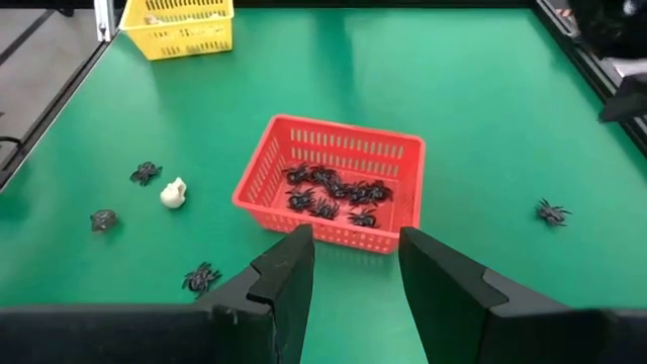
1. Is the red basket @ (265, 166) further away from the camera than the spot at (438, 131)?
no
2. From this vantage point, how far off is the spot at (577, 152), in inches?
15.3 in
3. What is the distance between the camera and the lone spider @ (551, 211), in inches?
13.1 in
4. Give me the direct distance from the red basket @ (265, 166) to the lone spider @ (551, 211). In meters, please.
0.294 m
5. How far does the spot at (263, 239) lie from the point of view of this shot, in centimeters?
31.6 cm
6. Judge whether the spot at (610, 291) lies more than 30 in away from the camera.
no
